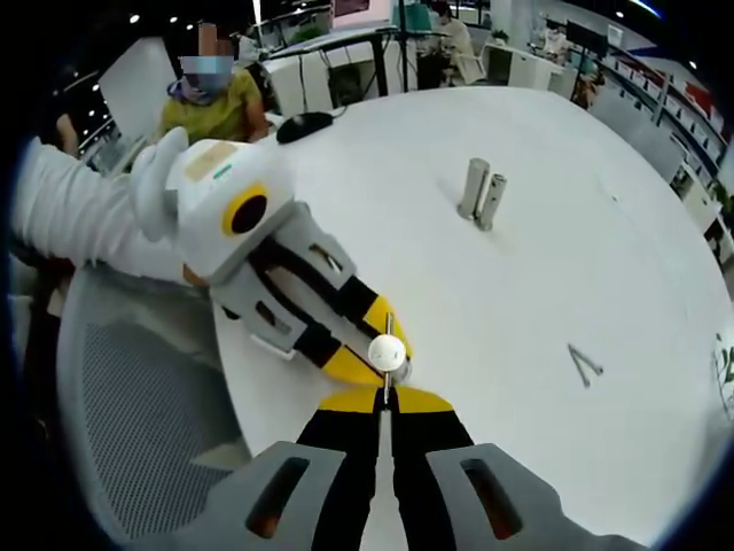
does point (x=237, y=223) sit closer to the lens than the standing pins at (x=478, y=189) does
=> Yes
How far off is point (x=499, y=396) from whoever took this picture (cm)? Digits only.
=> 15.2
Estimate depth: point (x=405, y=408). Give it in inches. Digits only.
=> 3.2
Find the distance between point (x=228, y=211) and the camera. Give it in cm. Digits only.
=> 8.2
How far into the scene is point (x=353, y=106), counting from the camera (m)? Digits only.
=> 0.424
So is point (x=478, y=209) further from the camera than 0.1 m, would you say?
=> Yes
